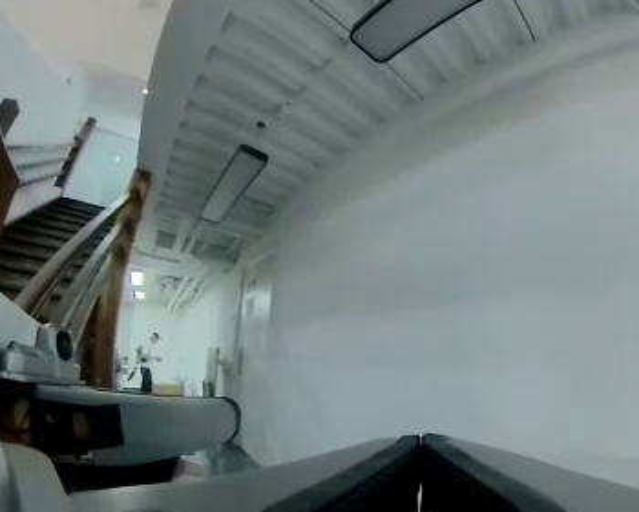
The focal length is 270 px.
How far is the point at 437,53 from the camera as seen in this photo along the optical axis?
1297 millimetres

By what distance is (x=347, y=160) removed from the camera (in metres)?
2.154

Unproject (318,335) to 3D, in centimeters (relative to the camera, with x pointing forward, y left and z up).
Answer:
(180.4, 2.1, -51.3)

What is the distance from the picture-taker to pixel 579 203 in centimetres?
64.9

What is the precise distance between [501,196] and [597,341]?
2.194 feet

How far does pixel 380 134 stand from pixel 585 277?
1.621 m

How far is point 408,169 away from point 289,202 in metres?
1.681

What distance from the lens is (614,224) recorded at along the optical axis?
1.743 feet

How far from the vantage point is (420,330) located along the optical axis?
109.9cm

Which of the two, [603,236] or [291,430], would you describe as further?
[291,430]

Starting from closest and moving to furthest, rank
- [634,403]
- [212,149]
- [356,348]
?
[634,403] < [356,348] < [212,149]

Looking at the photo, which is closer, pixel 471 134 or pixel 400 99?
pixel 471 134

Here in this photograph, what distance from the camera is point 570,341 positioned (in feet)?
1.857

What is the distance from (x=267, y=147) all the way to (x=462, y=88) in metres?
1.561

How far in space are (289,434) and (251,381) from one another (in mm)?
961

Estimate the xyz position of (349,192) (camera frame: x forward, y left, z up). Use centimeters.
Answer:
(196.3, -19.7, 44.4)

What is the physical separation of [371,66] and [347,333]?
5.087ft

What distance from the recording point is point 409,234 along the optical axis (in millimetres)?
1324

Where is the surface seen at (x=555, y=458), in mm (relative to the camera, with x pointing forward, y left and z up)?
(479, -658, -612)

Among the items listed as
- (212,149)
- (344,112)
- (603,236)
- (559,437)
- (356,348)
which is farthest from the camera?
(212,149)

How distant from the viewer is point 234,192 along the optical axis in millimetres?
2352

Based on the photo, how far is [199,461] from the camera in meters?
2.342
